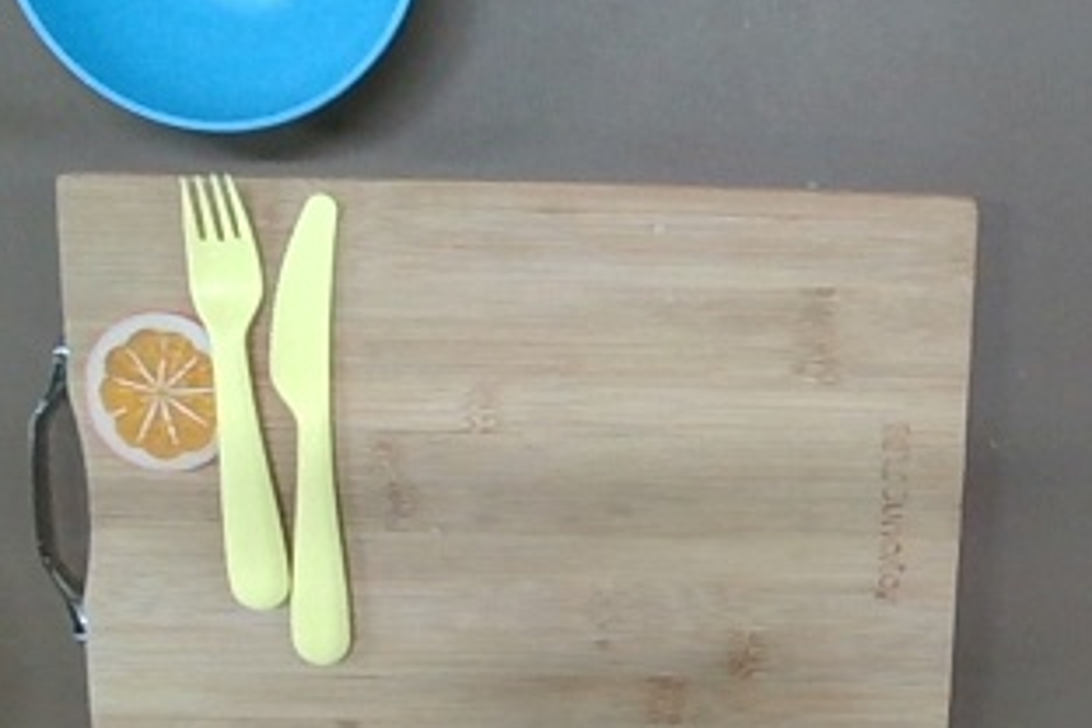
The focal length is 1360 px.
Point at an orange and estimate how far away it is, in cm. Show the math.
Pixel: (148, 386)
Endpoints: (150, 313), (150, 467)
Apparent size = 467 - 313 = 154 px
Physical size: about 5.6 cm
Depth = focal length * physical size / apparent size = 1360 * 5.6 / 154 = 49.5 cm
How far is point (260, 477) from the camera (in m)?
0.492
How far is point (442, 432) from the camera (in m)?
0.497
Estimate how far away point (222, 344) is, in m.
0.482
